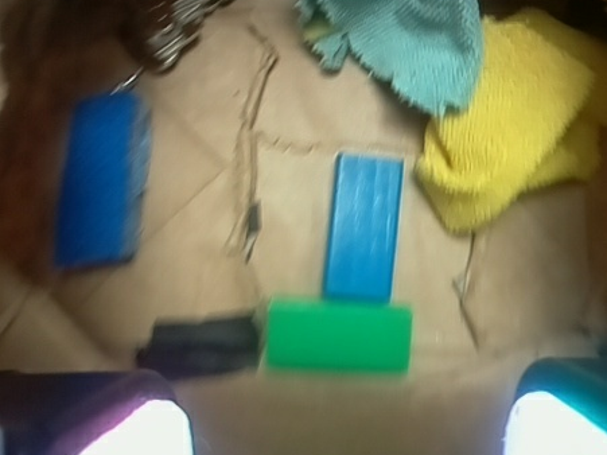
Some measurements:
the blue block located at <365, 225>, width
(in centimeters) 2.9 centimeters.
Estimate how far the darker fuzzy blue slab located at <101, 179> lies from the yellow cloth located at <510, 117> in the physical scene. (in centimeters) 16.6 centimeters.
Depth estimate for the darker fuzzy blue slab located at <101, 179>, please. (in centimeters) 18.0 centimeters.
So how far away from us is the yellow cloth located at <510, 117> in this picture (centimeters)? 16.9 centimeters.
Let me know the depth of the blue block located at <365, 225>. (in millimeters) 189 millimeters.
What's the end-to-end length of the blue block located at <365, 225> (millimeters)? 62 millimeters.
